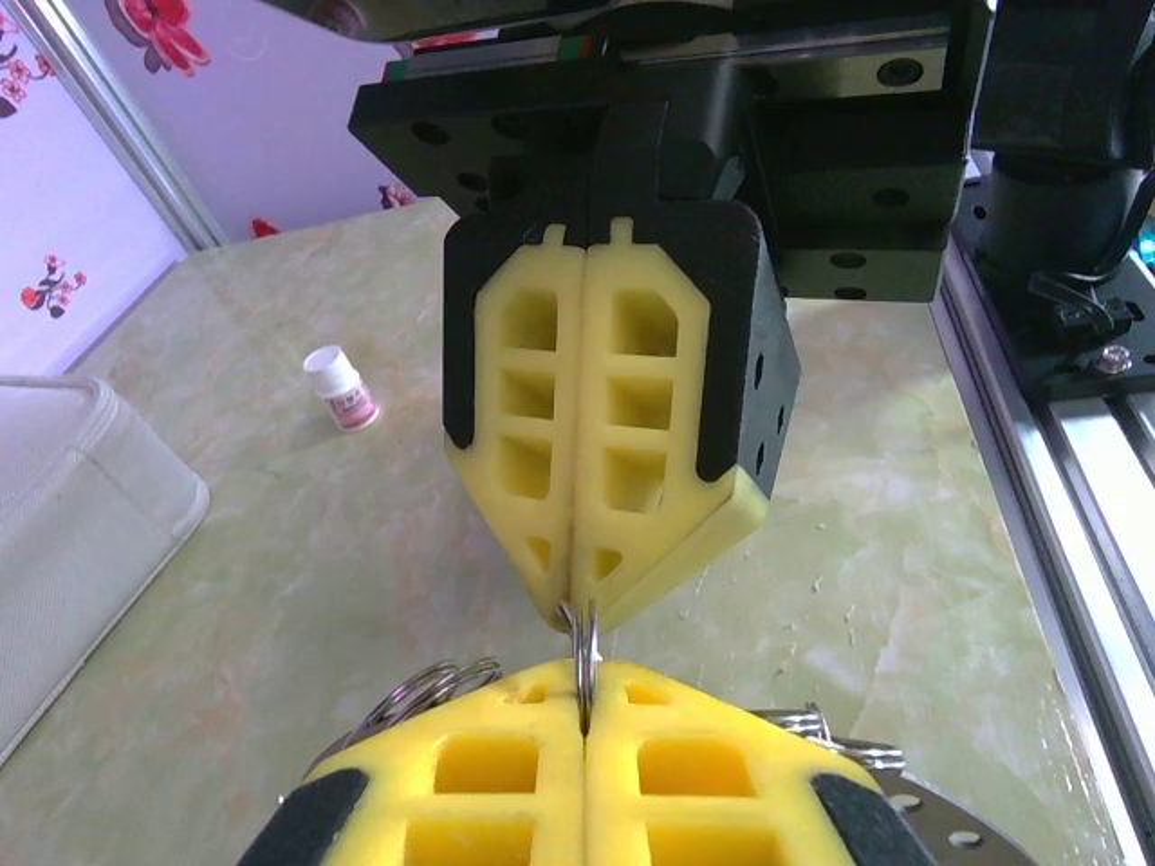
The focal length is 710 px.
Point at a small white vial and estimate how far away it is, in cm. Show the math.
Location: (334, 377)
Endpoints: (315, 350), (365, 425)
Size in pixels = sqrt((365 - 315)**2 + (425 - 350)**2) = 90 px
True size ~ 5.6 cm
Depth = focal length * true size / size in pixels = 710 * 5.6 / 90 = 44.2 cm
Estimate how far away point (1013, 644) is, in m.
0.251
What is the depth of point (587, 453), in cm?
10.9
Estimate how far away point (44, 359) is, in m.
0.644
